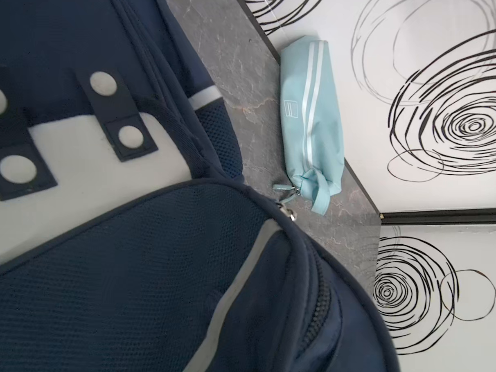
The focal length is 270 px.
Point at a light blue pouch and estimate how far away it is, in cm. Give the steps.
Pixel: (308, 94)
Opposite edges: (281, 123), (341, 127)
Apparent size = sqrt((341 - 281)**2 + (127 - 123)**2) = 60 px
True size ~ 9.9 cm
Distance = focal length * true size / apparent size = 270 * 9.9 / 60 = 44.5 cm
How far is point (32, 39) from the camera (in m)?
0.13
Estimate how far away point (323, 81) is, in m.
0.42
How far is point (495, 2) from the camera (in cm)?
34.3
